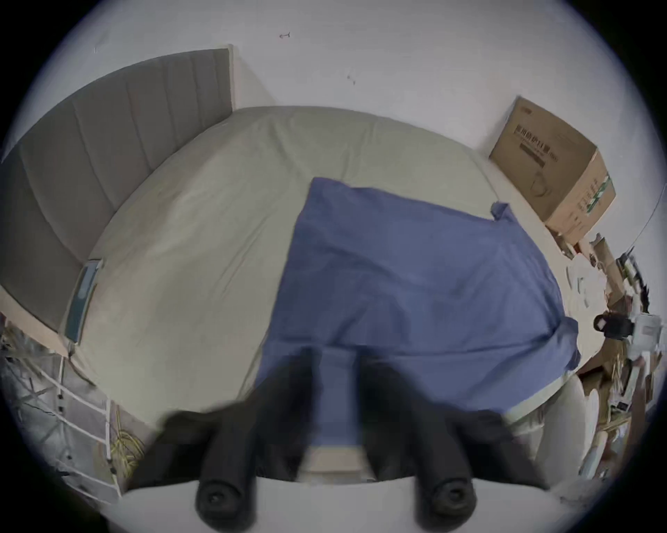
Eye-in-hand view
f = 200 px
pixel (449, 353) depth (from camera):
208 mm
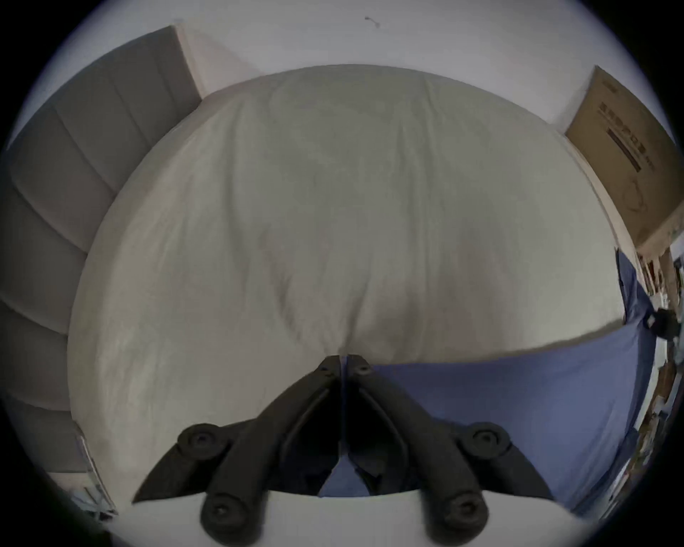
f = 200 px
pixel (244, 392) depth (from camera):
103 mm
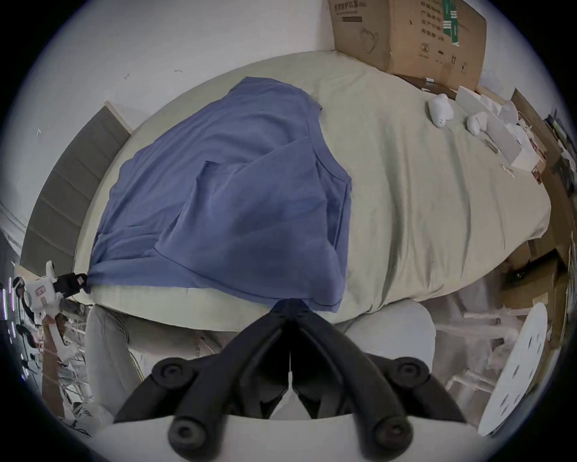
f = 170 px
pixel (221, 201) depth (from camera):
202 mm
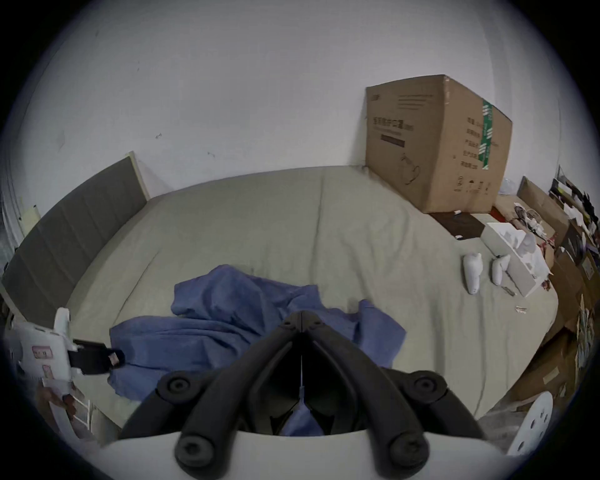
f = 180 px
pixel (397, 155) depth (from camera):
638 mm
